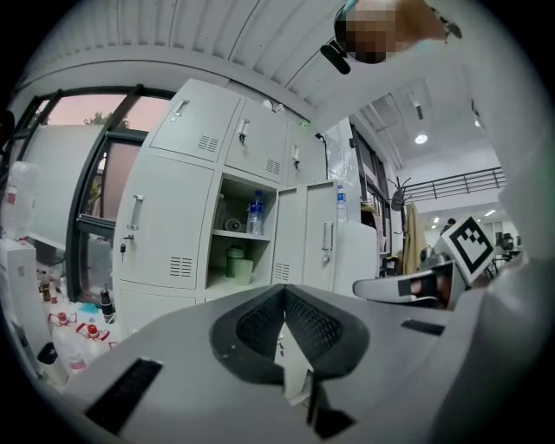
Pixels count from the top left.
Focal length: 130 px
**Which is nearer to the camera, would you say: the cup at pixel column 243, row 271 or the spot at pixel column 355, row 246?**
cup at pixel column 243, row 271

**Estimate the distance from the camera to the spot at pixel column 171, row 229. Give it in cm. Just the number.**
34.2

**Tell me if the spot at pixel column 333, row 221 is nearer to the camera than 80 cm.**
yes

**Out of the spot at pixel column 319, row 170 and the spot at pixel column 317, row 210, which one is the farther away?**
spot at pixel column 319, row 170

